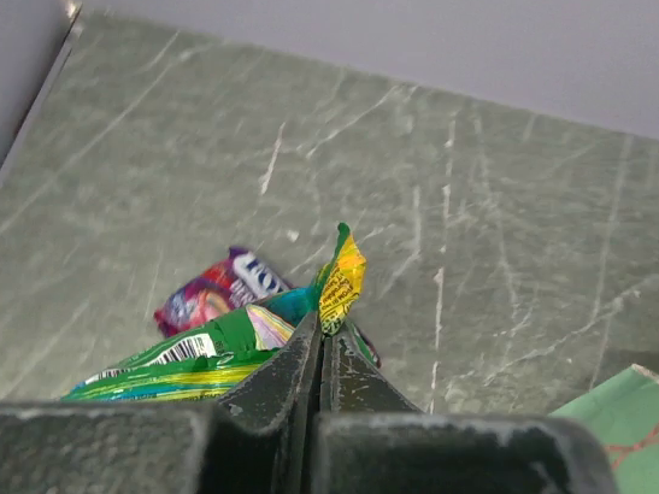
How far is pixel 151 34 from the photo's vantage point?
64.1 centimetres

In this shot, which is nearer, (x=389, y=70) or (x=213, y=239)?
(x=213, y=239)

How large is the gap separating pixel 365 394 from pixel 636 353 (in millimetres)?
596

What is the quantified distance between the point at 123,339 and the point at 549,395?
462mm

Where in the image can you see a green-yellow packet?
(235, 347)

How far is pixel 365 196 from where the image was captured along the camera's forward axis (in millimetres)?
582

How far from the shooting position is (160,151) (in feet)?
1.876

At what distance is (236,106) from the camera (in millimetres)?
612

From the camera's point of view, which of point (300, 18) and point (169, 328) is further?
point (300, 18)

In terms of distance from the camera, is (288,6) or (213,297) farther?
(288,6)

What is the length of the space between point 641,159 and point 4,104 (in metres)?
0.837

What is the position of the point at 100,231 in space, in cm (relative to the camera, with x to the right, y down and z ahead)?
(-24.9, -1.6, 52.2)

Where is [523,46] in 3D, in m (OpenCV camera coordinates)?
(0.244, -0.252, 0.591)

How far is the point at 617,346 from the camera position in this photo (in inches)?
21.41

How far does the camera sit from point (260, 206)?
1.833 ft

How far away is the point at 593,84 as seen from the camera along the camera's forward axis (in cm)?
62.3

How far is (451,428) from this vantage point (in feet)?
0.105

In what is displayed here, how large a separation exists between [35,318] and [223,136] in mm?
288
